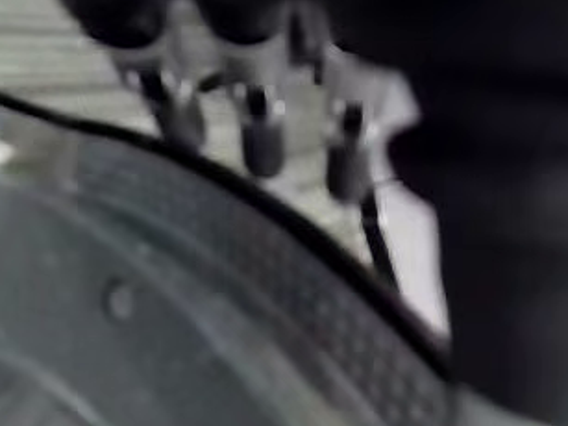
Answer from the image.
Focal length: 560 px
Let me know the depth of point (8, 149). The depth is 11 centimetres.
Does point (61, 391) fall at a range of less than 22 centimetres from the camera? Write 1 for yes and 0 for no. 1
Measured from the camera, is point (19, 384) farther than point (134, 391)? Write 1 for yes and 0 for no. 1
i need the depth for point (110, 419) Close to 11 centimetres.
